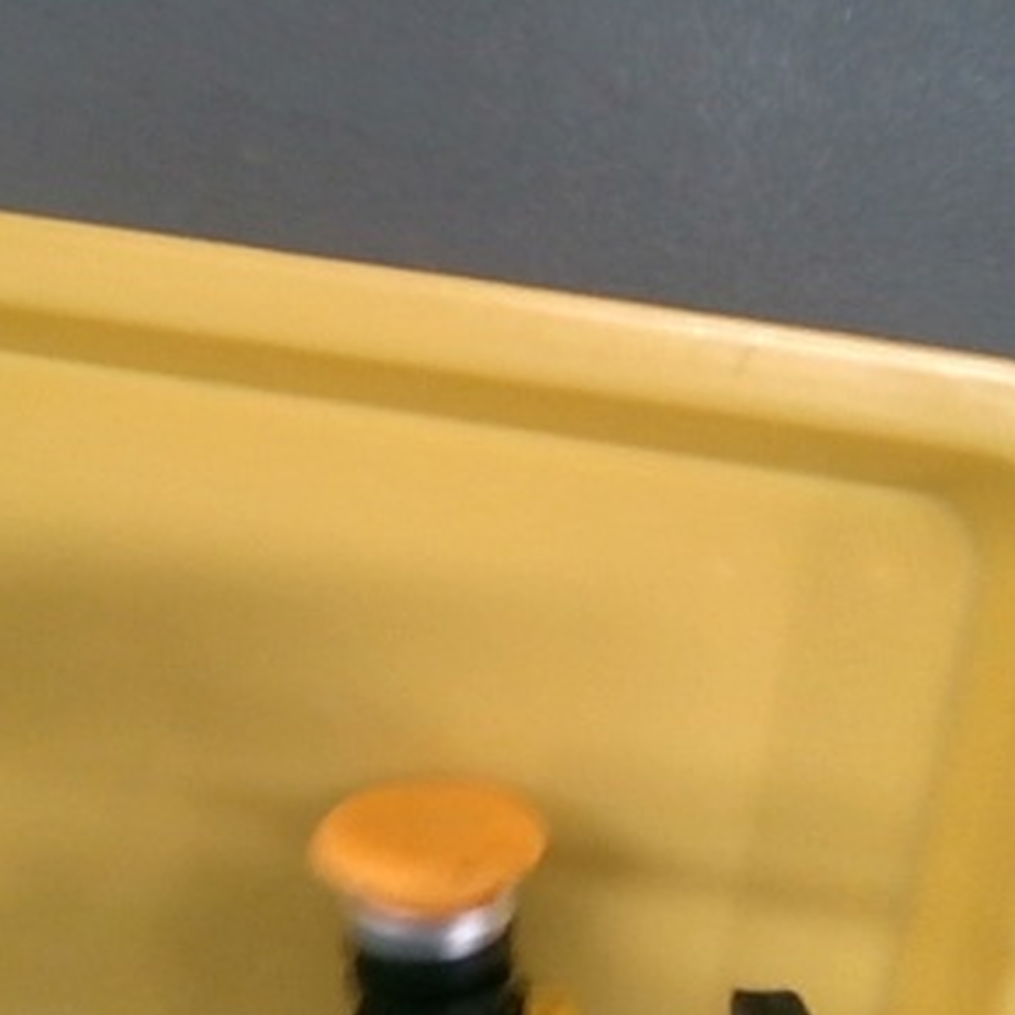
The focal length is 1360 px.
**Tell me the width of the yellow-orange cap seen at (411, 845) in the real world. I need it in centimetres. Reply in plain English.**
It measures about 3.8 cm.

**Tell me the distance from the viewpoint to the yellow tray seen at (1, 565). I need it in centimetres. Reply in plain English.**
It's about 24.8 cm away.

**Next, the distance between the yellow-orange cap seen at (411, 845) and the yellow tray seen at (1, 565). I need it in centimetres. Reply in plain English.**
About 9.1 cm apart.

